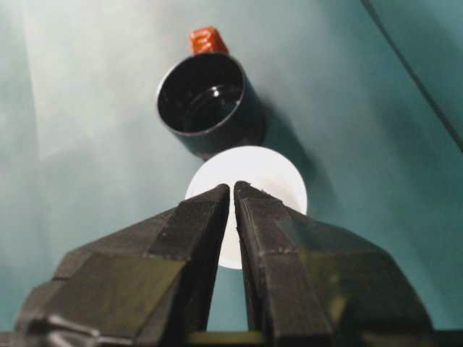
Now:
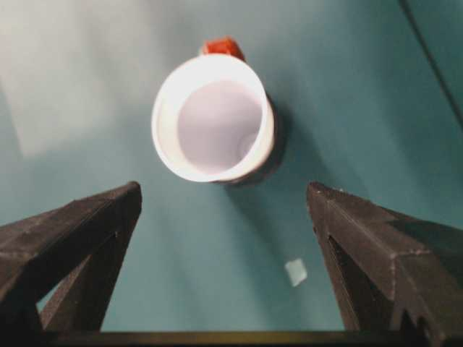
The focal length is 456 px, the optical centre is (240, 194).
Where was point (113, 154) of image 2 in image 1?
[114, 148]
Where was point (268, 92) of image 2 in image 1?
[253, 88]
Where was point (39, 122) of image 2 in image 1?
[58, 128]
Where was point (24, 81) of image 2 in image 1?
[52, 97]
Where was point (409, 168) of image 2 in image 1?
[383, 139]
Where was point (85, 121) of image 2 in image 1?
[96, 123]
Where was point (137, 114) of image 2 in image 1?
[139, 114]
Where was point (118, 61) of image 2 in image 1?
[129, 75]
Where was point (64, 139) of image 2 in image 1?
[75, 139]
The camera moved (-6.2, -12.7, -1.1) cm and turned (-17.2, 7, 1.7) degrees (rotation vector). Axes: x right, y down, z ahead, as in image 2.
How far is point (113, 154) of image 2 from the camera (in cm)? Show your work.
Match in image 1: (114, 148)
Lens distortion: small
Without the rotation = (114, 148) rotated by (17.2, -7, -1.7) degrees = (34, 0)
Disparity in y = 0 - 154 = -154 px
Pixels from centre = 0 - 194 = -194 px
Depth = (focal length * move down - pixels from centre * move ahead) / disparity = (456 * (-12.7) - (-194) * (-1.1)) / (-154) = (-5791.2 - 213.4) / (-154) = -6004.6 / (-154) = 39.0 cm
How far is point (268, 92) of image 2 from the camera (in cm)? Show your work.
Match in image 1: (253, 88)
Lens distortion: small
Without the rotation = (253, 88) rotated by (17.2, -7, -1.7) degrees = (189, -73)
Disparity in y = -73 - 92 = -165 px
Pixels from centre = -73 - 194 = -267 px
Depth = (focal length * move down - pixels from centre * move ahead) / disparity = (456 * (-12.7) - (-267) * (-1.1)) / (-165) = (-5791.2 - 293.7) / (-165) = -6084.9 / (-165) = 36.9 cm
